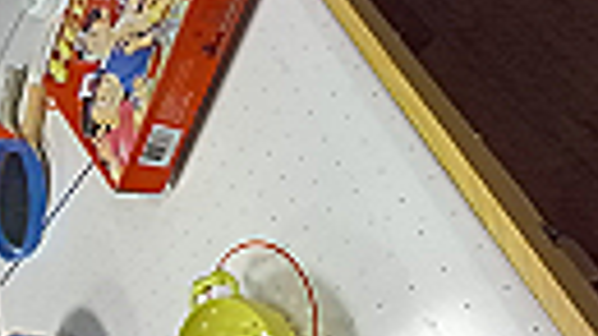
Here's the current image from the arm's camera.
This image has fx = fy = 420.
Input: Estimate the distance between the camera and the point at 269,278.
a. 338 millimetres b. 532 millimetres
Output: a. 338 millimetres
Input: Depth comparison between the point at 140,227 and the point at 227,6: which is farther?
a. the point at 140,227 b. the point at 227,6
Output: a. the point at 140,227
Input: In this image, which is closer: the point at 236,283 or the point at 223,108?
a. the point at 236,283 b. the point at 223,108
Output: a. the point at 236,283
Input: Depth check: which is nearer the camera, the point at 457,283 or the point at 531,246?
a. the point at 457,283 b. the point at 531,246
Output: b. the point at 531,246
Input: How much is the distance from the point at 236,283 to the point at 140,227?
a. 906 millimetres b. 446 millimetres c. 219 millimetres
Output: c. 219 millimetres
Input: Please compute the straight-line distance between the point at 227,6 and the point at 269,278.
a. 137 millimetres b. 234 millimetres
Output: b. 234 millimetres
